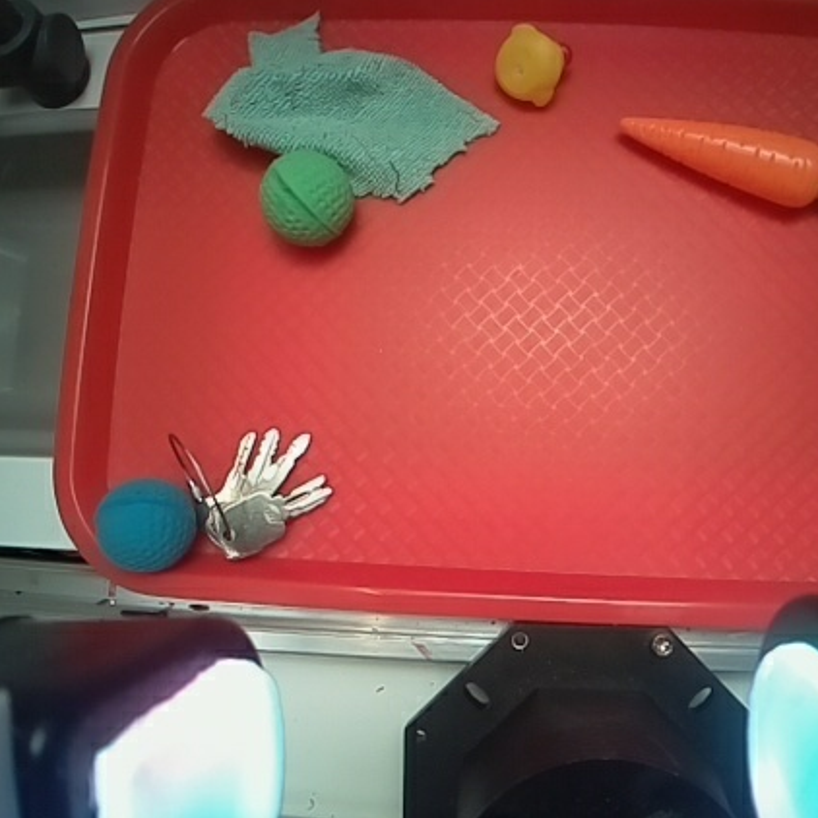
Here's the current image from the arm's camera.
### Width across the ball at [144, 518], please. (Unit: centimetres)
4.1 centimetres

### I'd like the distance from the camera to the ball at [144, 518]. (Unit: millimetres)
About 259 millimetres from the camera.

